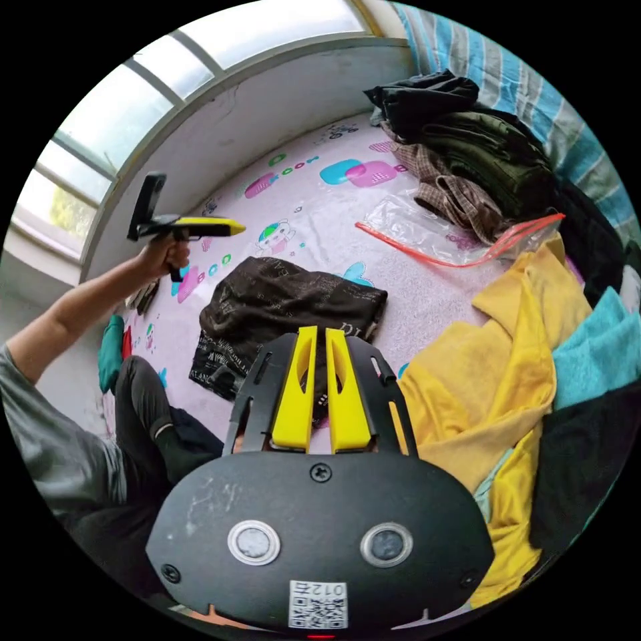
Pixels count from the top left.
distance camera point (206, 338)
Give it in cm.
46.7 centimeters
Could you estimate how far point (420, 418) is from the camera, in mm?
208 millimeters
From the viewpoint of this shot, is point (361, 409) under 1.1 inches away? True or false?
false
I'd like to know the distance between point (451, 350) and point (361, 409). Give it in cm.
24.0 centimeters
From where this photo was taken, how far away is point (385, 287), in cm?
33.8 centimeters
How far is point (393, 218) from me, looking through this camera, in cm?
36.6 centimeters
